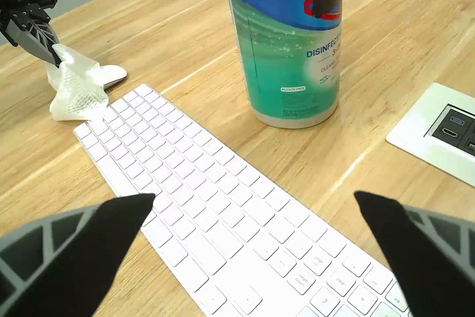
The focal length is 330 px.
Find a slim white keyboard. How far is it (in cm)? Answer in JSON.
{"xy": [310, 311], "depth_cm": 21.7}
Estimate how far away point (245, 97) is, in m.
0.413
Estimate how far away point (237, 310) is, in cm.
22.5
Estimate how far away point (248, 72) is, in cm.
33.1
